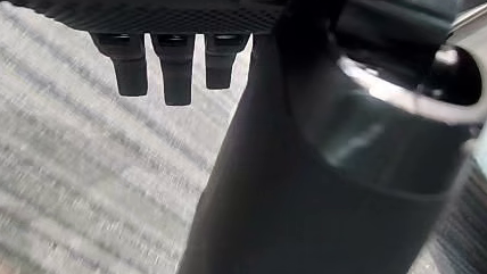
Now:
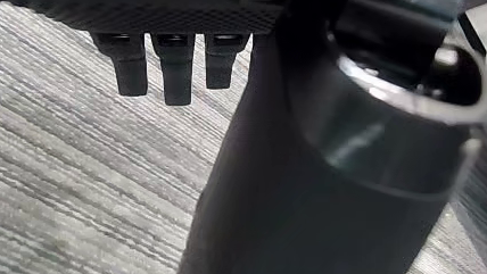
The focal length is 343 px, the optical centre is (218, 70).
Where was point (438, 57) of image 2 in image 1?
on the gripper
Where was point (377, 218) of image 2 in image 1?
on the gripper
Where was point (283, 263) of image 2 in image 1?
on the gripper
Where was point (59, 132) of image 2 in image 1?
out of view
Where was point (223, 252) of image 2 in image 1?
on the gripper
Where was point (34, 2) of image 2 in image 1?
on the gripper
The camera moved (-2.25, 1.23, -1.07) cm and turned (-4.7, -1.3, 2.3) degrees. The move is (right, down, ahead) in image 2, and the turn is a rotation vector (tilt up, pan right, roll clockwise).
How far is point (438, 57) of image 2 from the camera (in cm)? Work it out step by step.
Same point in image 1: it moves with the camera, so can't triangulate
Depth by eye ~ 6.3 cm
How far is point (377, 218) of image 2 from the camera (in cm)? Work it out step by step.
Same point in image 1: it moves with the camera, so can't triangulate
Depth by eye ~ 5.4 cm
